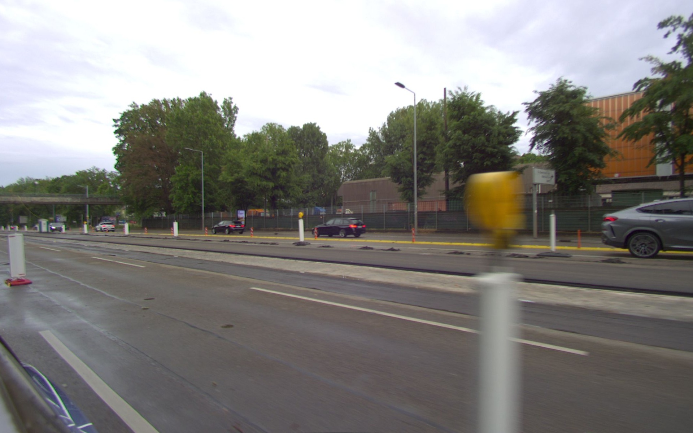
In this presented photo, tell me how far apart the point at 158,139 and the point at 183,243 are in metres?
49.3

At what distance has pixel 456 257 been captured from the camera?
9.73 m

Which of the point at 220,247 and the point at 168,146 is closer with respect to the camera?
the point at 220,247

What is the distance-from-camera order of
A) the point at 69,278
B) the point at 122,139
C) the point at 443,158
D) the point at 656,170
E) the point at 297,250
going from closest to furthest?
the point at 69,278
the point at 297,250
the point at 443,158
the point at 656,170
the point at 122,139

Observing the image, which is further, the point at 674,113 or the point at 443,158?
the point at 443,158

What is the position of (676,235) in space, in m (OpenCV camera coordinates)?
(9.09, 0.54, 9.75)

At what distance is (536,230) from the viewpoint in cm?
2344

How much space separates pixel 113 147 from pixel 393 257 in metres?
71.2

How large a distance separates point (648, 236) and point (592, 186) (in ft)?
42.3

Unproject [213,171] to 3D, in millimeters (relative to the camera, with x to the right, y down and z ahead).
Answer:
(-19923, -6594, 56373)

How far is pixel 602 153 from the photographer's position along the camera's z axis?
21.8m

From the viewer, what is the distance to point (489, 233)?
23214mm

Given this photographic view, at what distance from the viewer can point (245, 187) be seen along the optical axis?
1759 inches

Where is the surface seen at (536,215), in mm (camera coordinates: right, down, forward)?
(11230, 7, 20697)

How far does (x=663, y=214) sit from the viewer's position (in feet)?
32.4

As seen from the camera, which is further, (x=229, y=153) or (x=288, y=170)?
(x=229, y=153)

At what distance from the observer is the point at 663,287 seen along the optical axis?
6.08 meters

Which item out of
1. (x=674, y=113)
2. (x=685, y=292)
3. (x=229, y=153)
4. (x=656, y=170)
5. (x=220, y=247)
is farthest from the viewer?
(x=229, y=153)

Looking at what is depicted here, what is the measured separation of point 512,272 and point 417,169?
2419 cm

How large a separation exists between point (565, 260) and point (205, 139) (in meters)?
50.4

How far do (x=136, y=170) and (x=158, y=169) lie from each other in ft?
22.5

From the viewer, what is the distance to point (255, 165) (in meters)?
39.0

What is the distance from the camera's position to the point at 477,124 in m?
1.17
